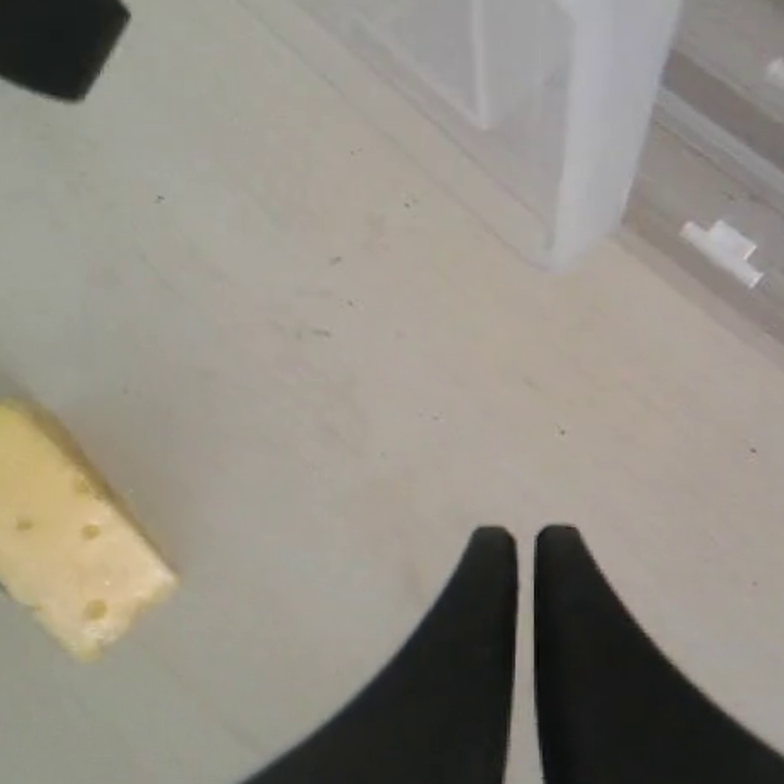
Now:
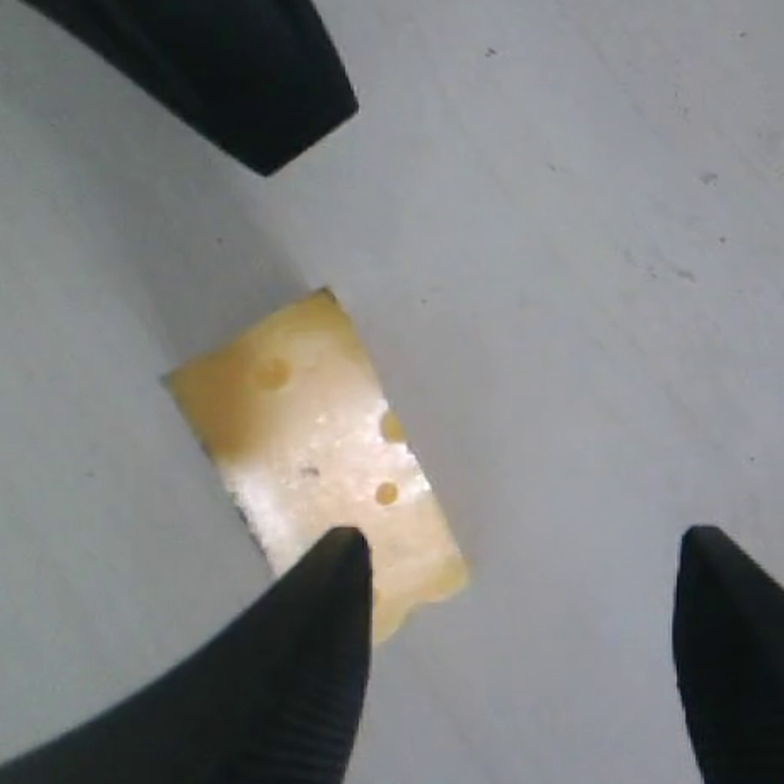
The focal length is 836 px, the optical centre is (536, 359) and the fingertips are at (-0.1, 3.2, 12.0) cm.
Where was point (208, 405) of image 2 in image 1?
out of view
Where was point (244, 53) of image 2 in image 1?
out of view
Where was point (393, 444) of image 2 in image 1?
[86, 497]
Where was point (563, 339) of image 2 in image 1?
[235, 397]
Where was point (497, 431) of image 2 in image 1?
[192, 474]
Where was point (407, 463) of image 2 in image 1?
[101, 508]
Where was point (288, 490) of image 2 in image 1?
[10, 543]
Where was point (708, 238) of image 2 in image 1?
[339, 304]
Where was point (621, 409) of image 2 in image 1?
[284, 439]
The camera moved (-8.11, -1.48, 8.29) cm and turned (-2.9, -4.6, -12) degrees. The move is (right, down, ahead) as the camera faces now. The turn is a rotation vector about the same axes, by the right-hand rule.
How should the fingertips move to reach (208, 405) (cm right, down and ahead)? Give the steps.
Match in image 1: out of view, so can't triangulate
Estimated depth: about 15.9 cm
Right of the camera = (x - centre x) * depth / focal length = (208 - 536) * 15.9 / 836 = -6.2 cm
Down from the camera = (y - centre y) * depth / focal length = (405 - 359) * 15.9 / 836 = 0.9 cm
From the fingertips = (right, down, depth) - fingertips = (-6.2, 0.9, 15.9) - (-0.1, 3.2, 12.0) = (-6.1, -2.3, 3.9) cm
Is that point where the fingertips would close? no
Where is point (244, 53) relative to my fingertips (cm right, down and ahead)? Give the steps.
Match in image 1: out of view, so can't triangulate
Estimated depth: about 12.5 cm
Right of the camera = (x - centre x) * depth / focal length = (244 - 536) * 12.5 / 836 = -4.4 cm
Down from the camera = (y - centre y) * depth / focal length = (53 - 359) * 12.5 / 836 = -4.6 cm
From the fingertips = (right, down, depth) - fingertips = (-4.4, -4.6, 12.5) - (-0.1, 3.2, 12.0) = (-4.3, -7.8, 0.5) cm
Is that point where the fingertips would close? no
